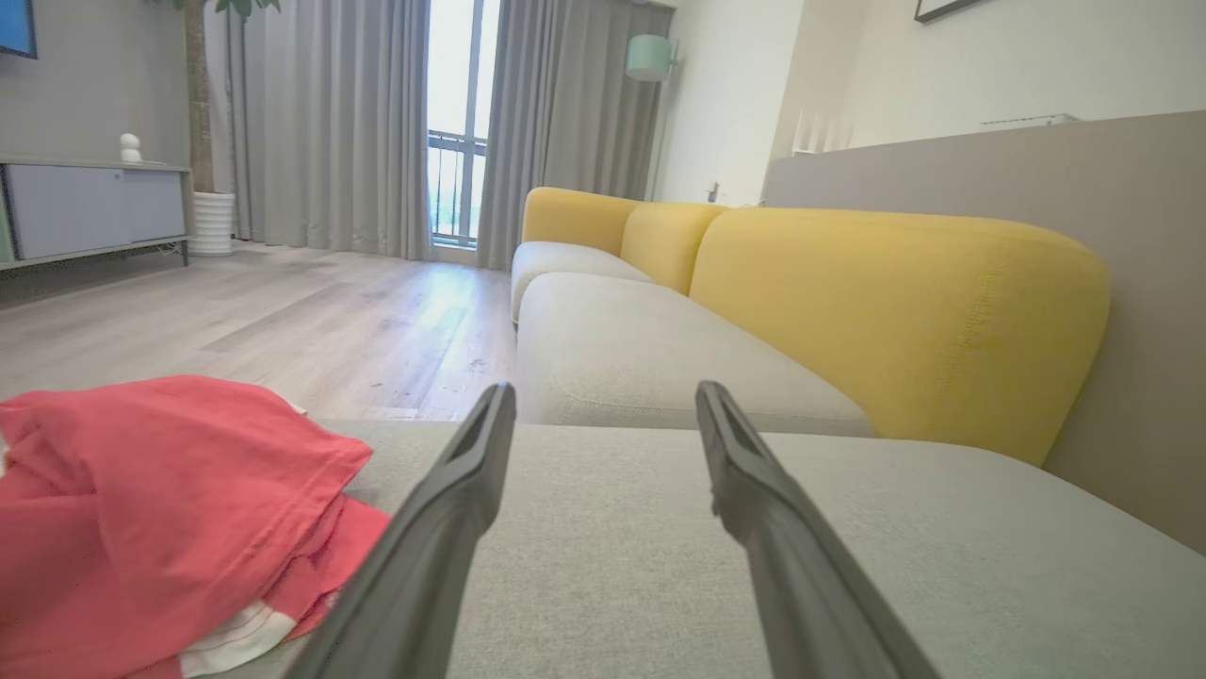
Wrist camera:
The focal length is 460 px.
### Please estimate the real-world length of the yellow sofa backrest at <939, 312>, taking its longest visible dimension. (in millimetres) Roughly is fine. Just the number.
1087

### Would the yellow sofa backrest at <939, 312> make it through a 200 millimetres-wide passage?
no

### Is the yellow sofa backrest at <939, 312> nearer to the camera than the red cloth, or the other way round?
red cloth

